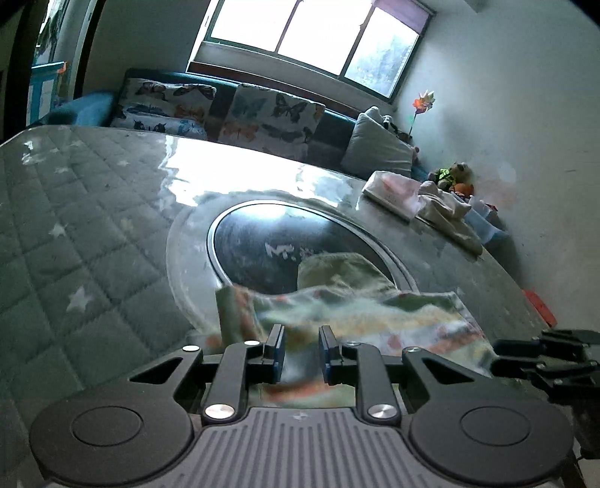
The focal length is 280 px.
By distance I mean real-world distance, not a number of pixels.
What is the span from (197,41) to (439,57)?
88.61 inches

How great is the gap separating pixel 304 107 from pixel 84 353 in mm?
1882

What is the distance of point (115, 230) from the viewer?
231mm

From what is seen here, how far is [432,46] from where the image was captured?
2.009 metres

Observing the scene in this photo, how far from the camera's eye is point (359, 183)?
64.2cm

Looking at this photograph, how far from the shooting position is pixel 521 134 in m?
1.350

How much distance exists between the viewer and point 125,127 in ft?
3.784

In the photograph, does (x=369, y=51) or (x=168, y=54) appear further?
(x=369, y=51)

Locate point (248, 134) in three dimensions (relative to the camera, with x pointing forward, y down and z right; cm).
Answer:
(161.1, -81.8, -33.5)

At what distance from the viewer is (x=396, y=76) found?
244.9cm

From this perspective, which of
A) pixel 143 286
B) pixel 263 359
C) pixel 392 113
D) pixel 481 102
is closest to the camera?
pixel 263 359

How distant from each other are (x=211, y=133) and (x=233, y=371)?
71.54 inches

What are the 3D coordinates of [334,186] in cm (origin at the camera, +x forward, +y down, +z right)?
(55.6, -15.9, 6.8)

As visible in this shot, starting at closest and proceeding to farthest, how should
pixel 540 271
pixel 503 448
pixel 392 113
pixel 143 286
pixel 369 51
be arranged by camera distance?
1. pixel 503 448
2. pixel 143 286
3. pixel 540 271
4. pixel 369 51
5. pixel 392 113

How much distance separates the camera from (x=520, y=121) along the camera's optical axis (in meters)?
1.337

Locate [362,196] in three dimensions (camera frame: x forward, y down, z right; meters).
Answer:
(0.567, -0.141, 0.128)

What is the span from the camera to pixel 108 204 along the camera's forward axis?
254mm

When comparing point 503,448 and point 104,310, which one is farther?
point 104,310

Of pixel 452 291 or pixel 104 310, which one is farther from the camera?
pixel 452 291

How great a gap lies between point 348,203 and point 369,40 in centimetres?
279.7

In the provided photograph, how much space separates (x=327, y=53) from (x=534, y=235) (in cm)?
242.4

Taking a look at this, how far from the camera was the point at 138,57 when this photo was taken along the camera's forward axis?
122.6 centimetres

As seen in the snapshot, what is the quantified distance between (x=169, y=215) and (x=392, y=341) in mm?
263
